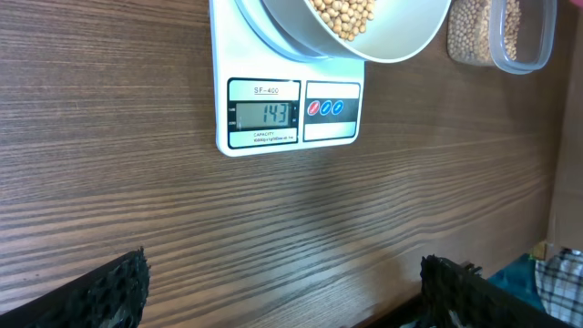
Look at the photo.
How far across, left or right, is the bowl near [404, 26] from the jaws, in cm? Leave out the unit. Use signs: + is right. 9.0
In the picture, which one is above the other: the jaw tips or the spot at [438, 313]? The jaw tips.
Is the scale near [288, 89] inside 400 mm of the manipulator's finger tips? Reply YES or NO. YES.
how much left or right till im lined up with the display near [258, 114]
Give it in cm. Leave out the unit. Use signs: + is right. -2.7
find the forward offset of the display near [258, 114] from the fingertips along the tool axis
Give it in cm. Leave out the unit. 16.4
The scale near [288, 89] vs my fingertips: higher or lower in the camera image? Higher.
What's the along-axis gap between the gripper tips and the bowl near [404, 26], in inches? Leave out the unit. 7.5
